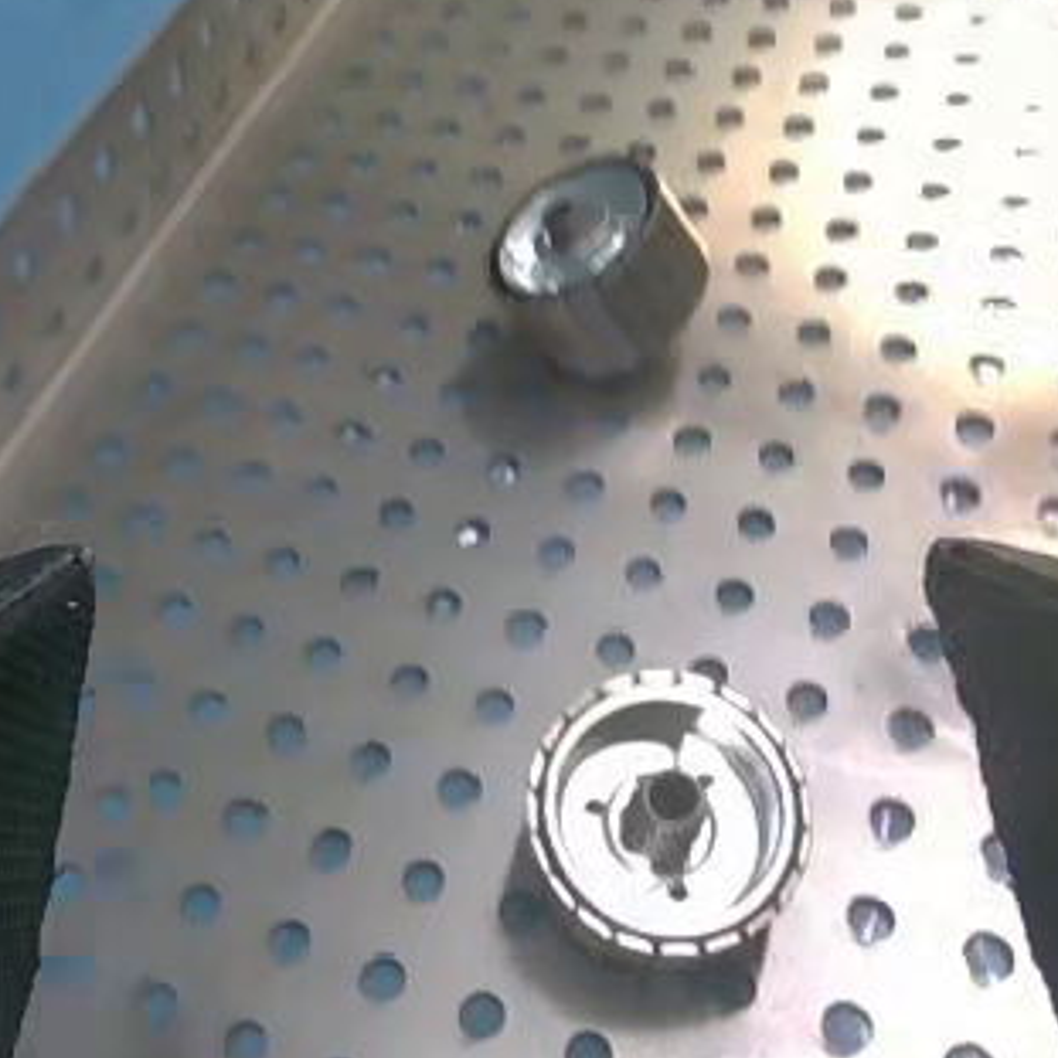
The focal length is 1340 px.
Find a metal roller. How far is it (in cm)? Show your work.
Location: (597, 263)
Edges: (546, 181), (656, 357)
Apparent span = √((656 − 546)² + (357 − 181)²) = 208 px
Actual span ≈ 3.7 cm
Distance from the camera = focal length × actual span ÷ apparent span = 1340 × 3.7 ÷ 208 = 23.8 cm
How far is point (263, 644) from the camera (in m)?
0.22
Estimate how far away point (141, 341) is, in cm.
27.1
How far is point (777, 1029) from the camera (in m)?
0.17
